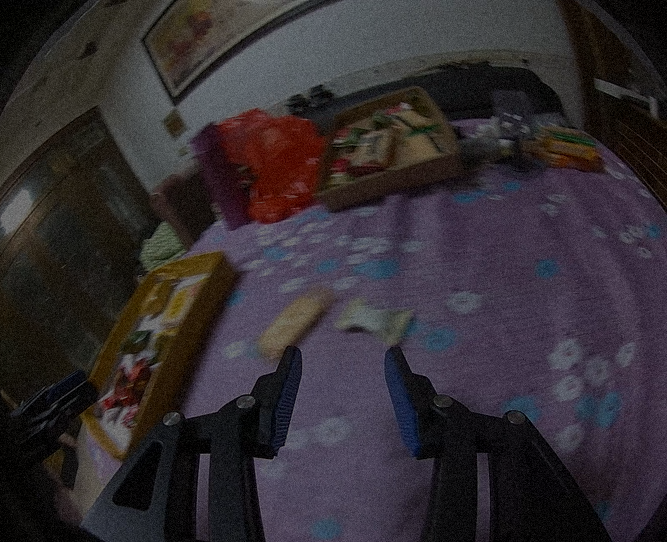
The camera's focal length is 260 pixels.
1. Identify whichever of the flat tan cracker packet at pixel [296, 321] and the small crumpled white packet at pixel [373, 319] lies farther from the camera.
the flat tan cracker packet
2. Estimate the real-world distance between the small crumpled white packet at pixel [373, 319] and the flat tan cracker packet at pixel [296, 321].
about 7.8 centimeters
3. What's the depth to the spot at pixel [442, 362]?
about 16.8 centimeters
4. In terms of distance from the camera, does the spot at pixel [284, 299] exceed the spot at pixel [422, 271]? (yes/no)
yes
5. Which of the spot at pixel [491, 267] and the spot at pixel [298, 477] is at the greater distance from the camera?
the spot at pixel [491, 267]
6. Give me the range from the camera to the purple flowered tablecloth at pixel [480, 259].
about 21.4 centimeters
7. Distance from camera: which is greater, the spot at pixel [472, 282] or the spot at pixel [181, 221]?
the spot at pixel [181, 221]
